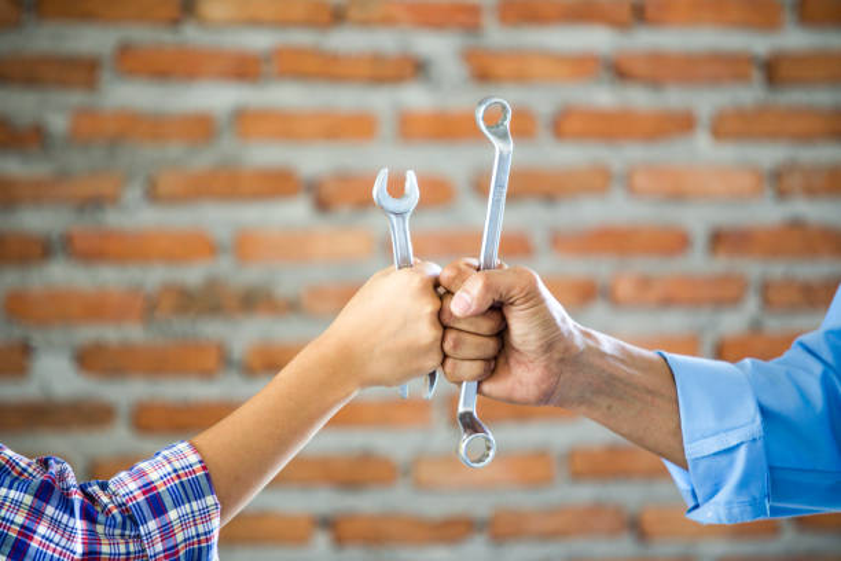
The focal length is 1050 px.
<question>Please tell me the depth of the silver metal tool at (488,263) as seen from the camera.</question>
<answer>799 millimetres</answer>
<question>In this photo, does the blue shirt sleeve at (763,429) lie less than 1000 millimetres from the point the shot was taken from? Answer yes or no.</question>
<answer>yes</answer>
<question>Which is the more distant of point (204,447) and the weathered brick at (224,184)?</question>
<answer>the weathered brick at (224,184)</answer>
<question>How far is point (467,68) from me, looking through this camera?</question>
<answer>1032 millimetres</answer>
<question>How far does the blue shirt sleeve at (763,429) sit from the silver metal tool at (488,263)?</question>
<answer>242 millimetres</answer>
